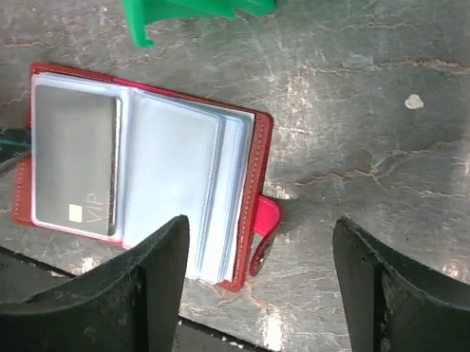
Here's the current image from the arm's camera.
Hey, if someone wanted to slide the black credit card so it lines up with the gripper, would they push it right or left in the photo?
Right
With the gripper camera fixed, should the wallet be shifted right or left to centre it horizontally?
Right
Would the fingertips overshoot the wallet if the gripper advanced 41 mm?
No
